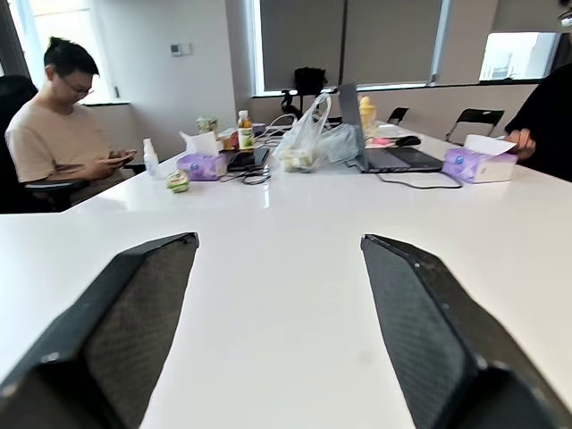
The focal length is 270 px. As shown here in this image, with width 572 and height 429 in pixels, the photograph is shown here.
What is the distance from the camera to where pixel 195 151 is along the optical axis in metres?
0.76

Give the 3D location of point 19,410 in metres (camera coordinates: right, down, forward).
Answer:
(-0.042, 0.028, 0.041)

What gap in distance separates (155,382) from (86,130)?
153.2 cm

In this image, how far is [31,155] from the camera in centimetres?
102.2

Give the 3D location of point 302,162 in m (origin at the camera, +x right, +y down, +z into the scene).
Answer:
(0.046, -0.199, 0.803)

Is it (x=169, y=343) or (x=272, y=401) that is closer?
(x=169, y=343)

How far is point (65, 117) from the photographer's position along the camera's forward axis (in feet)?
3.73

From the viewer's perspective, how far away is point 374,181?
705 millimetres

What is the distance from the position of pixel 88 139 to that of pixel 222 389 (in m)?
1.42

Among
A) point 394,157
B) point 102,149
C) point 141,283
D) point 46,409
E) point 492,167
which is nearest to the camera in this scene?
point 46,409

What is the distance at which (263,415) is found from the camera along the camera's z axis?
0.20 meters

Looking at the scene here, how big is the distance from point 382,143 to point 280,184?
645mm

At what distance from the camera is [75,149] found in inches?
45.83

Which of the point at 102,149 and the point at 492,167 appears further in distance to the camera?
the point at 102,149

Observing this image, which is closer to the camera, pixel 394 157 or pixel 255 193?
pixel 255 193

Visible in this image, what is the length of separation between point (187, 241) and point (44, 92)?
1408 mm

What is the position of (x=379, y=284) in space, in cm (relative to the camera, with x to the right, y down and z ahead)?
(3.0, 1.8, 8.7)

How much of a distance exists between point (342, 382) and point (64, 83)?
1.36 m

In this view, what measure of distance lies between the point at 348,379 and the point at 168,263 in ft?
0.66

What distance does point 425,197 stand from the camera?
58.7 cm

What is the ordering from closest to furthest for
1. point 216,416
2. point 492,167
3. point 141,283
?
point 141,283 → point 216,416 → point 492,167

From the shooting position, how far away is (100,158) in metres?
1.13

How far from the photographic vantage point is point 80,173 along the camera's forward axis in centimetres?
111.6
